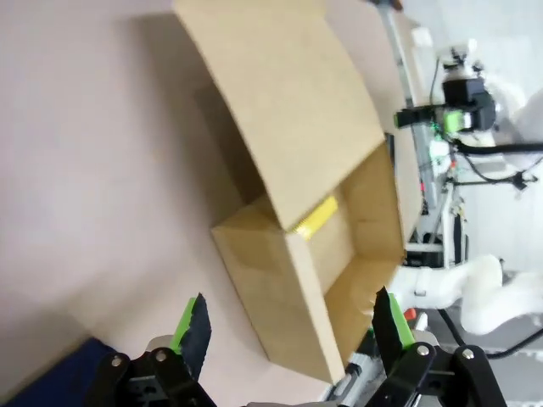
closer: the point at (x=130, y=12) or the point at (x=399, y=317):
the point at (x=399, y=317)
camera depth of the point at (x=80, y=355):
16.3 centimeters
measured depth of the point at (x=289, y=264):
22.5 centimeters
sensor-to-point at (x=506, y=329) distance:
234.1 centimeters
the point at (x=400, y=161) distance from lens:
68.7 centimeters
the point at (x=203, y=98) depth estimate:
26.5 centimeters
